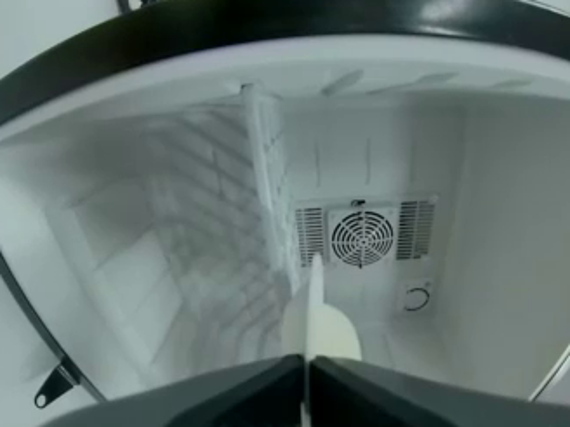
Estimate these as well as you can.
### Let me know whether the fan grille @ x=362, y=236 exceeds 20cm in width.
no

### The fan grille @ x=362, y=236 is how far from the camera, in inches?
12.7in

